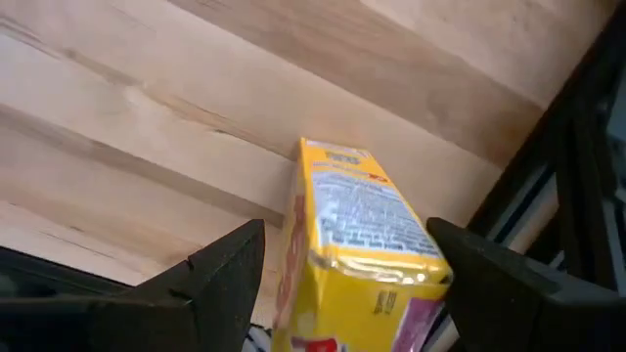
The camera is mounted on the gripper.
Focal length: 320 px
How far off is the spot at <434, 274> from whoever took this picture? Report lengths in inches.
I'd estimate 3.3 in.
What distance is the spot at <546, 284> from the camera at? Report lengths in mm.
Close to 62 mm.
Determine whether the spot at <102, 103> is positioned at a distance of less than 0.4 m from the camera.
Yes.
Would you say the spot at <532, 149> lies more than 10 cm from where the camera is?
Yes.
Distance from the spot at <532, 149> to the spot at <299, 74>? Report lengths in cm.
~15.8 cm
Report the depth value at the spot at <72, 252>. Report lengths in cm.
The spot at <72, 252> sits about 22.0 cm away.
